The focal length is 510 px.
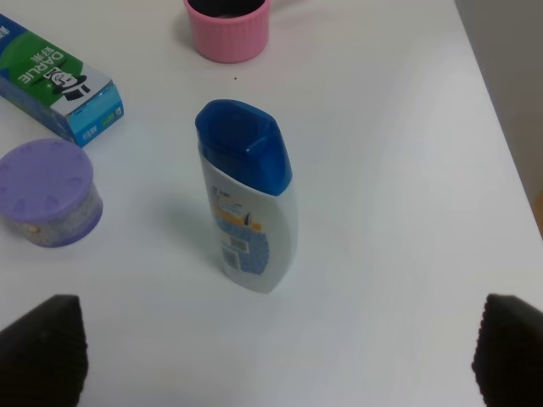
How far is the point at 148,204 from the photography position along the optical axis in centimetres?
44.6

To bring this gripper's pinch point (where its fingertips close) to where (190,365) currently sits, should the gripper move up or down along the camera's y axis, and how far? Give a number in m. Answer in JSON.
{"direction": "down", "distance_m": 0.082}

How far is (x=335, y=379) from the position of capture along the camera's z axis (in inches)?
14.12

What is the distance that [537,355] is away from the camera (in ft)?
0.33

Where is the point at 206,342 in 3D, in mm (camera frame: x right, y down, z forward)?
(-46, 100, 375)

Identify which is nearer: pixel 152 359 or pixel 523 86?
pixel 152 359

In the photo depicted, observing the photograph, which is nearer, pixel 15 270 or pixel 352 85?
pixel 15 270

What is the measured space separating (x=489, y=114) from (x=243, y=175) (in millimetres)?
333

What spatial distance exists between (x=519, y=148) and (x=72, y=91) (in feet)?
3.02

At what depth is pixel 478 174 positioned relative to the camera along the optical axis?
1.517 ft

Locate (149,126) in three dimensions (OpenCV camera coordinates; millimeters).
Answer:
(-116, -77, 497)

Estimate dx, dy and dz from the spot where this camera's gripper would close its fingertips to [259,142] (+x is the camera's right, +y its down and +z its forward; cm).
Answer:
(-1.0, -6.4, 14.7)

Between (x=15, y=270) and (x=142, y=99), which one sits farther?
(x=142, y=99)

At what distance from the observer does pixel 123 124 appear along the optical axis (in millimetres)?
498

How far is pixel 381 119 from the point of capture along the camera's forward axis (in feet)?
1.65

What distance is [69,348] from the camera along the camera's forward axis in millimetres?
108

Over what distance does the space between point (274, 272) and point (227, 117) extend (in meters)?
0.13

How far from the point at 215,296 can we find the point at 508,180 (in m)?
0.28

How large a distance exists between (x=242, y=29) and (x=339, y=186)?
18.9 centimetres

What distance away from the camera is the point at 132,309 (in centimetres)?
39.1

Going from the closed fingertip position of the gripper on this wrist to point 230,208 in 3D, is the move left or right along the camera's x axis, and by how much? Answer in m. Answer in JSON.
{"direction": "left", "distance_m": 0.028}

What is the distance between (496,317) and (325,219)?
0.32 metres

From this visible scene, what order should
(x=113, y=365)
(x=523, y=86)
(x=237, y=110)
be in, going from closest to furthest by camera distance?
(x=237, y=110), (x=113, y=365), (x=523, y=86)

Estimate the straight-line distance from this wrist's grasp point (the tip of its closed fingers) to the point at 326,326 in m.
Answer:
0.27

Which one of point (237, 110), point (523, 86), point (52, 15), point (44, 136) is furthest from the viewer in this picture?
point (523, 86)

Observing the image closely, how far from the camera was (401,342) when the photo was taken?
37.3cm

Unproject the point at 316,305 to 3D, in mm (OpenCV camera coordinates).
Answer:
(36, 76, 391)
